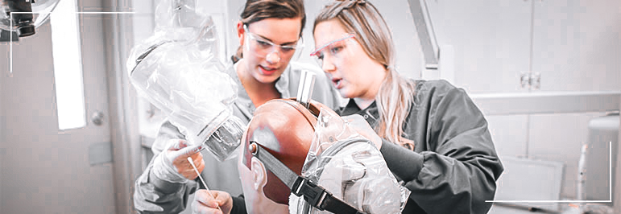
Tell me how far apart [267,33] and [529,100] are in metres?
0.86

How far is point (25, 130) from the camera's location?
3.63ft

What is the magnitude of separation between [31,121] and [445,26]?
1.18 meters

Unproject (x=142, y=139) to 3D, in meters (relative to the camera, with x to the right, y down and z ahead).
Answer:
(-0.46, 0.09, 1.21)

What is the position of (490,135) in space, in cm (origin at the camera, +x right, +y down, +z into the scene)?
(54, 9, 133)

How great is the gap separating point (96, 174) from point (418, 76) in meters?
0.94

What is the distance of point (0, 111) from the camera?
1083 millimetres

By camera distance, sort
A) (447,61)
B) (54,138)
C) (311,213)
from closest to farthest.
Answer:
1. (311,213)
2. (54,138)
3. (447,61)

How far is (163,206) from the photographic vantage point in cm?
122

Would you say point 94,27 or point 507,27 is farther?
point 507,27

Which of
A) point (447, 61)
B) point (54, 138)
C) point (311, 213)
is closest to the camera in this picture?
point (311, 213)

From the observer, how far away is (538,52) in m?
1.39

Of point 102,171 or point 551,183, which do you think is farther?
point 551,183

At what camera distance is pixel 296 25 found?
47.3 inches

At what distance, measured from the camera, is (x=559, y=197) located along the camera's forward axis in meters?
1.42

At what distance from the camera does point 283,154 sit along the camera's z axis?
895 mm

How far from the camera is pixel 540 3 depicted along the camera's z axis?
1.38 meters

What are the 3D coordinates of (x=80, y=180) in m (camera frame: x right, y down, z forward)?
(-0.61, 0.19, 1.17)

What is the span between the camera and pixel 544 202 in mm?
1413

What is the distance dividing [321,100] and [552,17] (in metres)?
0.78

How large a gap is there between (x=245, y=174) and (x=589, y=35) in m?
1.18

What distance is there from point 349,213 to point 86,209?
76 centimetres

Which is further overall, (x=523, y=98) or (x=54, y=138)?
(x=523, y=98)
